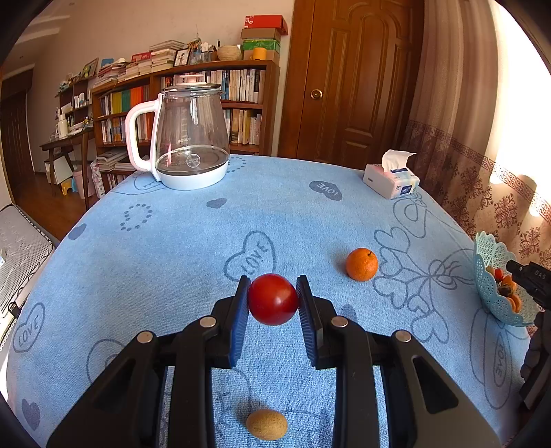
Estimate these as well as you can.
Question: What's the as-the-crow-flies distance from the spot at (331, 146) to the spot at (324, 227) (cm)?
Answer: ~116.2 centimetres

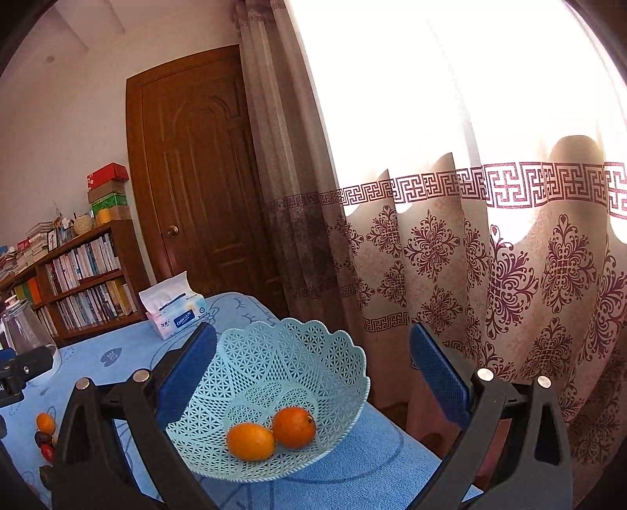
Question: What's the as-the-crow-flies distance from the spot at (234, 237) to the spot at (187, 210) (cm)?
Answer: ~32.8 centimetres

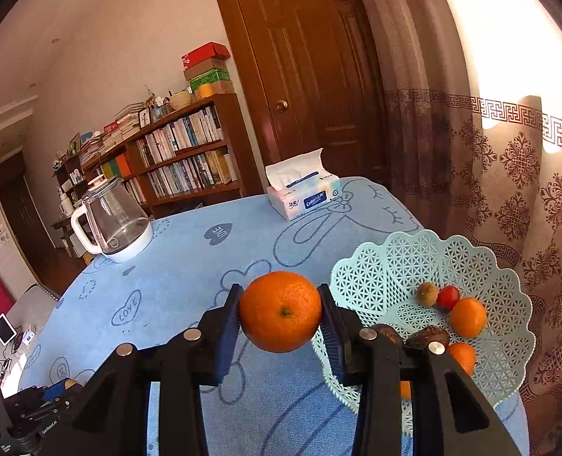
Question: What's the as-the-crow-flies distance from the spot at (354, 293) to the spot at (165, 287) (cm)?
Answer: ~29.7 centimetres

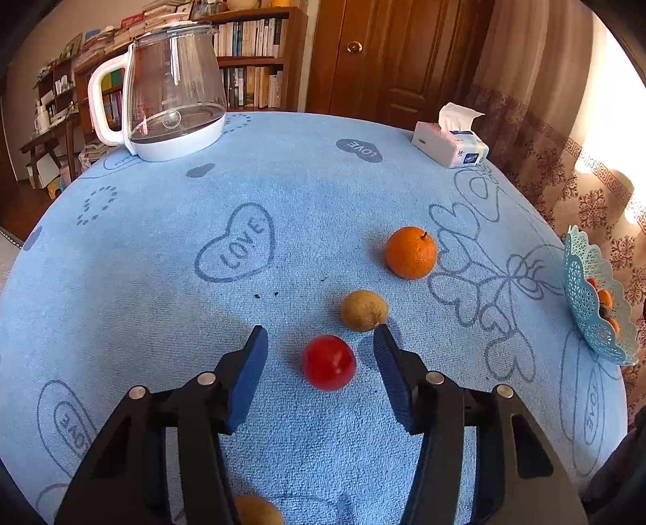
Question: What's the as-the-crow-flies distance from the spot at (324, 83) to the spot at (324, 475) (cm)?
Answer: ~139.6 centimetres

